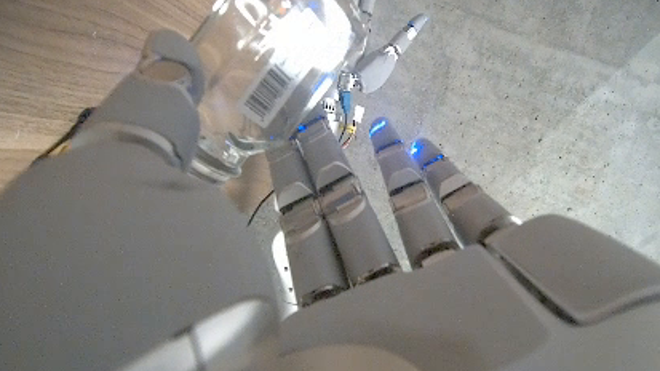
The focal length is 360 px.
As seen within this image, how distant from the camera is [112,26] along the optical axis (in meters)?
0.283

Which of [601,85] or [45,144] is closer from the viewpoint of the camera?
[45,144]

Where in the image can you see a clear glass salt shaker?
(267, 29)

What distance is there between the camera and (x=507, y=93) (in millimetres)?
894

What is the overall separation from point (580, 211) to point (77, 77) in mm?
1056

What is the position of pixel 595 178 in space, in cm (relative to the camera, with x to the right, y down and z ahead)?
(70.9, -1.8, 87.4)

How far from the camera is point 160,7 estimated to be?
0.319 metres

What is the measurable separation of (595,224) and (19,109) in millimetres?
1115

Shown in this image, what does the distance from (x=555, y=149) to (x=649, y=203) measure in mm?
287

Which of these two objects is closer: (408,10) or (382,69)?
(382,69)

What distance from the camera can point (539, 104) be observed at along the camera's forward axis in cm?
88.3

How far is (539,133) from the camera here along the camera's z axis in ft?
2.915

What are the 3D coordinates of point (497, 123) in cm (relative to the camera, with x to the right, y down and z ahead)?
(44.9, -15.0, 90.3)

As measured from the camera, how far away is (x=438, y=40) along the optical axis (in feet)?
2.997

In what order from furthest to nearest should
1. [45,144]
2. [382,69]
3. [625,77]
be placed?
[625,77]
[382,69]
[45,144]

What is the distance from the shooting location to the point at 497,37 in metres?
0.887

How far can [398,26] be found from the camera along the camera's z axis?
929 mm

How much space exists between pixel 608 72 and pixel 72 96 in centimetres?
109.1
